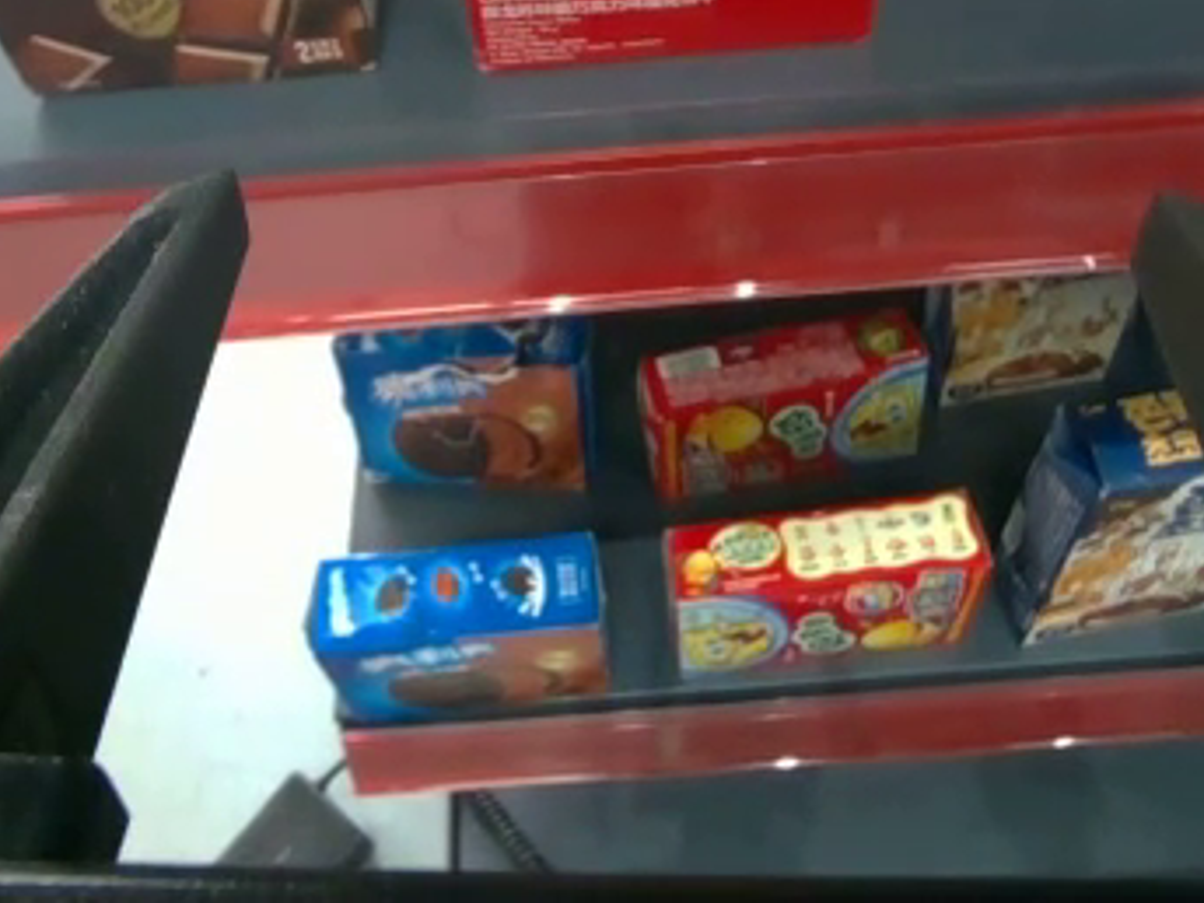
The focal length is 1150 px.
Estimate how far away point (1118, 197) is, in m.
0.26
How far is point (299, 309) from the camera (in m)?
0.28
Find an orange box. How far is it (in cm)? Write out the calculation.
Position in the image: (859, 575)
Opposite edges: (675, 604), (991, 561)
Size in the image = √((991 − 675)² + (604 − 561)²) = 319 px
Real size ≈ 14.6 cm
Depth = focal length × real size ÷ size in the image = 1150 × 14.6 ÷ 319 = 52.6 cm
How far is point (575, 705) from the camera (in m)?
0.55
